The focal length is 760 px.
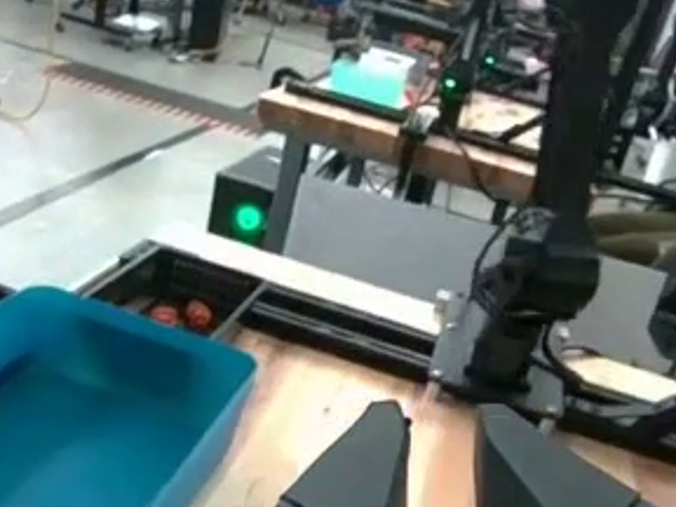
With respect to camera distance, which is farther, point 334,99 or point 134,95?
point 134,95

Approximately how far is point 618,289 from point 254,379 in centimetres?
126.3

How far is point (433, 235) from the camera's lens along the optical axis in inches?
63.72

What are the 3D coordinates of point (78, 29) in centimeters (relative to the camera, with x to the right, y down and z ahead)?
(-190.5, -164.4, 584.6)

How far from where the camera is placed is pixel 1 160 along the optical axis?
3389 millimetres

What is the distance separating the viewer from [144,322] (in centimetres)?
56.3

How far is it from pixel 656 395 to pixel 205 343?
474 mm

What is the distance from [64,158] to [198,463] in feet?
11.078

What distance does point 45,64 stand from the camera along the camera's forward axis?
4.989m

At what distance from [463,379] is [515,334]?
0.203 ft

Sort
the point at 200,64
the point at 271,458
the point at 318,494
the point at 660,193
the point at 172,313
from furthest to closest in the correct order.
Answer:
the point at 200,64, the point at 660,193, the point at 172,313, the point at 271,458, the point at 318,494

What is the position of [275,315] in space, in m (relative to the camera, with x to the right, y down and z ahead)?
(-0.058, 0.060, 0.723)

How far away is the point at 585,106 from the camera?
0.632 metres

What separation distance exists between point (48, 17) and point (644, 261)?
5.330 metres

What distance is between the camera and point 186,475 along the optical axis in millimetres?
437

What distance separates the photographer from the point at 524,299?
0.650 metres

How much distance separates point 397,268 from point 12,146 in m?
2.552

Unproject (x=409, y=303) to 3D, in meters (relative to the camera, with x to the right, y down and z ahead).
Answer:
(0.080, 0.057, 0.838)

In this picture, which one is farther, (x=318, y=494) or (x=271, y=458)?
(x=271, y=458)

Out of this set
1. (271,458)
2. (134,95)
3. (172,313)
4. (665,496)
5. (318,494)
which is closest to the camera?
(318,494)

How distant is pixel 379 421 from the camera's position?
94 millimetres

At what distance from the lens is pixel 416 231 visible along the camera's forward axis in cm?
162.8

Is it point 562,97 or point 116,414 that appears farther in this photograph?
point 562,97
